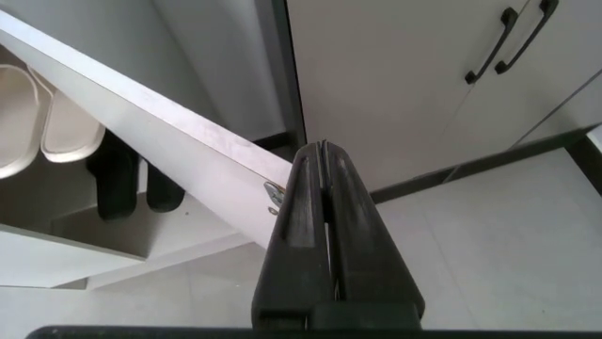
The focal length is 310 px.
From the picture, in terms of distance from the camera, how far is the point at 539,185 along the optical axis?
98.4 centimetres

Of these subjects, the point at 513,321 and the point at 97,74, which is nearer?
the point at 97,74

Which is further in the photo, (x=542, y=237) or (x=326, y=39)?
(x=542, y=237)

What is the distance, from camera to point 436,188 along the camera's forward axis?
3.307 ft

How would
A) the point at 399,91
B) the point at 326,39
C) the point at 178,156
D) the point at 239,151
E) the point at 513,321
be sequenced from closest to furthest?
the point at 239,151
the point at 178,156
the point at 326,39
the point at 399,91
the point at 513,321

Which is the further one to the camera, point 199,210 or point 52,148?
point 199,210

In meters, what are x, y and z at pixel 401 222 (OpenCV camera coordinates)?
(0.325, 0.172, 0.976)

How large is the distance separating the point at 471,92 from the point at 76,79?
21.13 inches

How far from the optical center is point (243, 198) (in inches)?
8.40

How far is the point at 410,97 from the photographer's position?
1.525 feet

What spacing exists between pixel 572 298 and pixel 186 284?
113.9 centimetres

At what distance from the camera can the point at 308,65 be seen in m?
0.34

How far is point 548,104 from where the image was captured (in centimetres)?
65.4

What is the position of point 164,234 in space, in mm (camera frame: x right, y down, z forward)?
(-376, 186, 862)

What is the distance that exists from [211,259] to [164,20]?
701 millimetres

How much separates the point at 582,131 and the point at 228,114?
1.04m

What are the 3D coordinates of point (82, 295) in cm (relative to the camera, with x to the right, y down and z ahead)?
(-69.0, 40.5, 97.8)

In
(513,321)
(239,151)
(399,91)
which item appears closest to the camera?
(239,151)

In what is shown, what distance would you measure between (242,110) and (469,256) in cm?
80.7

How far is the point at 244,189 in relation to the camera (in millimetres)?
188

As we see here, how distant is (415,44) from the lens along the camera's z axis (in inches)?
14.38

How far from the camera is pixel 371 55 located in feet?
1.18

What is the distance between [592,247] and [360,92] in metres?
0.99
